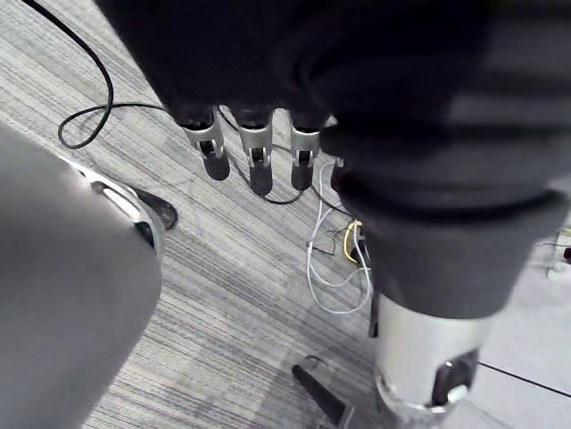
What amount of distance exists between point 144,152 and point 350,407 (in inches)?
22.13

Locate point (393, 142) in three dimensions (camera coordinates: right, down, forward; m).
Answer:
(0.021, -0.017, 0.056)

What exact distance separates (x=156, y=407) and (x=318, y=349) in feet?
1.124

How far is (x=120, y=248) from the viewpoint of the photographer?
0.609 feet

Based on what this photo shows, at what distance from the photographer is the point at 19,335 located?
0.106 metres

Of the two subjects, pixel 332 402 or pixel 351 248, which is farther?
pixel 351 248

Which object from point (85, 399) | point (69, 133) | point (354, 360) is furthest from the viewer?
point (354, 360)

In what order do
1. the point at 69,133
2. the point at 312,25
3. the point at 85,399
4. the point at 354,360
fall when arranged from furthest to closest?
the point at 354,360 → the point at 69,133 → the point at 85,399 → the point at 312,25

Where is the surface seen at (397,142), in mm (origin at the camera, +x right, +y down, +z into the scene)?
(21, -17, 55)

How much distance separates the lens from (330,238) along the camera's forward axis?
25.76 inches

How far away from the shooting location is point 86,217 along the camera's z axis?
16.7cm

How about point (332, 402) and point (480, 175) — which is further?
point (332, 402)

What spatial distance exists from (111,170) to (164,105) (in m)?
0.478

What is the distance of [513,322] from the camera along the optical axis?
709mm

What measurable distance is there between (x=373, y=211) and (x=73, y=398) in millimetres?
169

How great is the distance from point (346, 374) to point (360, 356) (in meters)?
0.057

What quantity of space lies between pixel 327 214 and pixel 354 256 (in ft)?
0.422

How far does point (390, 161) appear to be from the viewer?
58 millimetres

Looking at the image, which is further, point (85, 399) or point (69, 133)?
point (69, 133)

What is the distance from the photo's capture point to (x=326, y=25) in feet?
0.137

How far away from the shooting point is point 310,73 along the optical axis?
52 millimetres

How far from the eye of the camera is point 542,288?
2.296 feet

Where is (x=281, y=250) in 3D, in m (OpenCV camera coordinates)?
(-0.028, 0.060, 0.606)
